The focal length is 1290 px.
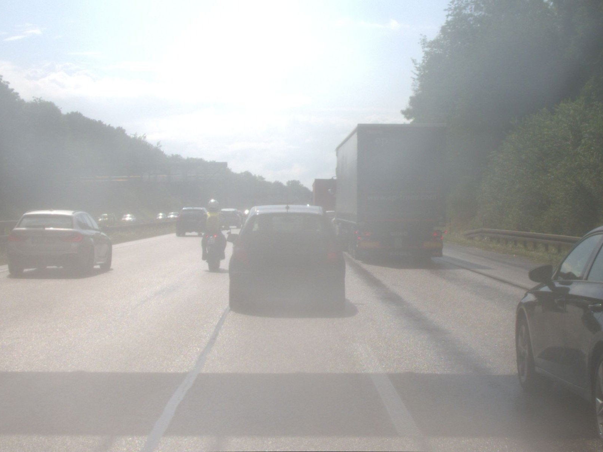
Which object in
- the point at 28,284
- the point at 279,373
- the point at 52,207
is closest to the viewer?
the point at 279,373

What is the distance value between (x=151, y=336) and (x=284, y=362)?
11.0 feet

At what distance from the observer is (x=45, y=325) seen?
1661cm

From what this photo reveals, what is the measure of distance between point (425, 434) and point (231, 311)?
9.76m

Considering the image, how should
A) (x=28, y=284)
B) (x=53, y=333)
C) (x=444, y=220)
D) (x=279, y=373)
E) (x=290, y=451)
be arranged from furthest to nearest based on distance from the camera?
1. (x=444, y=220)
2. (x=28, y=284)
3. (x=53, y=333)
4. (x=279, y=373)
5. (x=290, y=451)

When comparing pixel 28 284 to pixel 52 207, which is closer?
pixel 28 284

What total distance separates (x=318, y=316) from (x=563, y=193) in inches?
1484

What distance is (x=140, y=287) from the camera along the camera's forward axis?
24893mm

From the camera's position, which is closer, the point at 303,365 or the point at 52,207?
the point at 303,365

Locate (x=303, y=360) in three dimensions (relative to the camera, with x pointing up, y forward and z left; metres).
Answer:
(-1.31, 12.65, -0.03)

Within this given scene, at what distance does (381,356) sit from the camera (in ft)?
43.8

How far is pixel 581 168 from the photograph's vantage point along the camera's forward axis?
49.6m

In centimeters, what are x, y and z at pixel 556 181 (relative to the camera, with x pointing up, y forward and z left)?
(194, 5630, -1111)

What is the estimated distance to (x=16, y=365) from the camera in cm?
1241

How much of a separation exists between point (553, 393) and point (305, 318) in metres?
8.27

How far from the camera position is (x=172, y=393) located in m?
10.6

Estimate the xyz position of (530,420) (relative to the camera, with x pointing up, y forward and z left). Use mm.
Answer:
(-1399, 9345, -1658)

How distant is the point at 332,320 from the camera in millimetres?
17668

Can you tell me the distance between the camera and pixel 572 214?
51900 mm

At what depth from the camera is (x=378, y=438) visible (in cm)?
854

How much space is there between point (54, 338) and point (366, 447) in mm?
7518

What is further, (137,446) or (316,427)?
(316,427)

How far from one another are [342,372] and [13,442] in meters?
4.48
